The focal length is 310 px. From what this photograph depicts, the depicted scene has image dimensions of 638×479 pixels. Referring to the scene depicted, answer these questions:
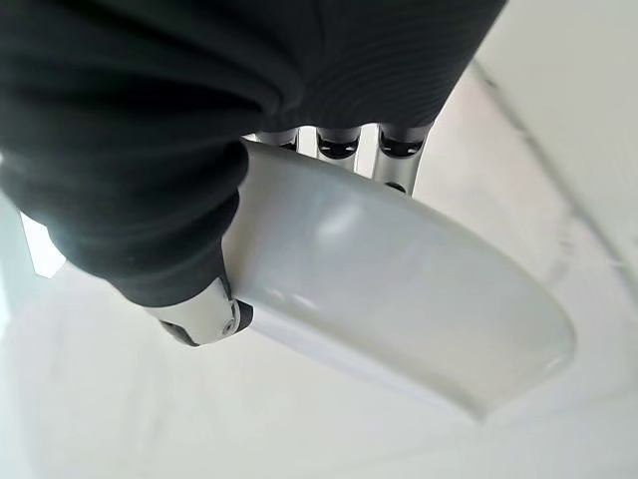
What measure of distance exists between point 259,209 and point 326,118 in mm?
32

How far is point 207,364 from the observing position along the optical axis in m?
0.595

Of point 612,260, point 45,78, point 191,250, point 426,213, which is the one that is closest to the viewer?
point 45,78

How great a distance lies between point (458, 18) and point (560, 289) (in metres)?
0.535

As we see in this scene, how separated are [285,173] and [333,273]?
0.112 feet

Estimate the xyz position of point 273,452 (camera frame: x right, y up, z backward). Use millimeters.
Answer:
(-53, -349, -560)

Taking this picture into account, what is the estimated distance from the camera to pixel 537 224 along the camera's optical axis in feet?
1.550

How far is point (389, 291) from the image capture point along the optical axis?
0.321 ft

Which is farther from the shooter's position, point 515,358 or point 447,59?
point 515,358

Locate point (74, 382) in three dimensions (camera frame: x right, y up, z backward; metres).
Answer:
(-0.499, -0.276, -0.686)

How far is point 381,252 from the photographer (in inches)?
3.67

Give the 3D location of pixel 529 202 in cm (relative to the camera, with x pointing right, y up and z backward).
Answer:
(34.2, 8.1, -47.7)

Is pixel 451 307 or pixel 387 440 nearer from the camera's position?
pixel 451 307

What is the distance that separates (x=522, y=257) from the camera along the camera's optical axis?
484mm

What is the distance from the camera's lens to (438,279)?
9.4 cm

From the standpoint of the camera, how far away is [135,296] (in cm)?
7.4

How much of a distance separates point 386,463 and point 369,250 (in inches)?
23.65

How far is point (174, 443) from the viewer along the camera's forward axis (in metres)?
0.609

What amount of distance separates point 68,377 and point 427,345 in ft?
2.762

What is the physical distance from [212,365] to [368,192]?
582 mm

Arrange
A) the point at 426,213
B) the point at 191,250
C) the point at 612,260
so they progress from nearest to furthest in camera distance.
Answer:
the point at 191,250
the point at 426,213
the point at 612,260

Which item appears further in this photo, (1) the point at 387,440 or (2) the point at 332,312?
(1) the point at 387,440

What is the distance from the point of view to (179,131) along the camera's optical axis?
49 millimetres
